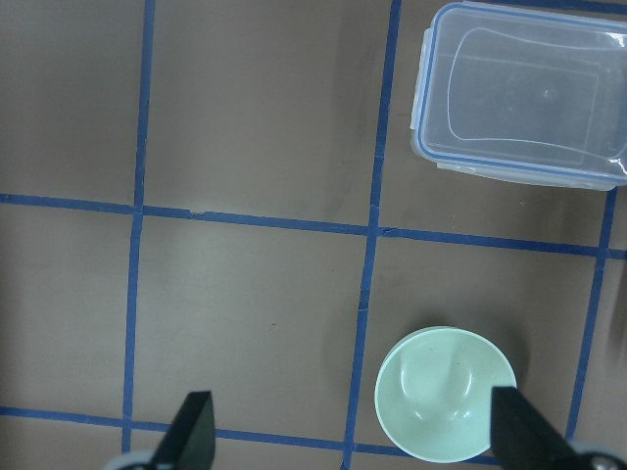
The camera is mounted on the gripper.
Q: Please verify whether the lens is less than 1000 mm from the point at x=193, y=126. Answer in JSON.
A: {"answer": true}
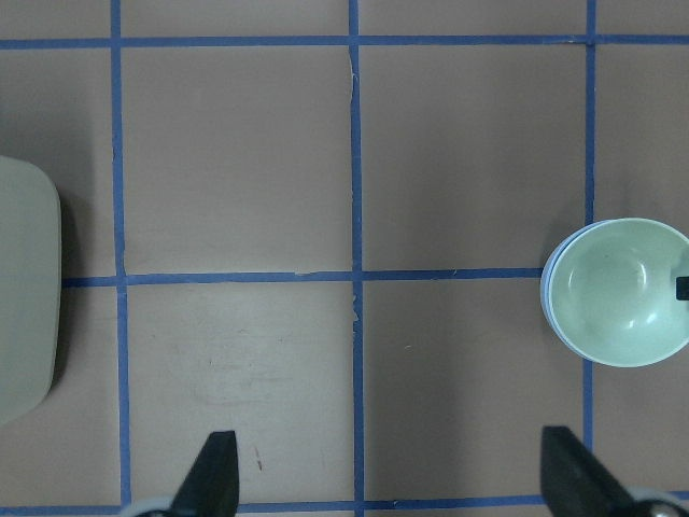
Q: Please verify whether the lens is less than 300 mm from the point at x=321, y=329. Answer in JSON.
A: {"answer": false}
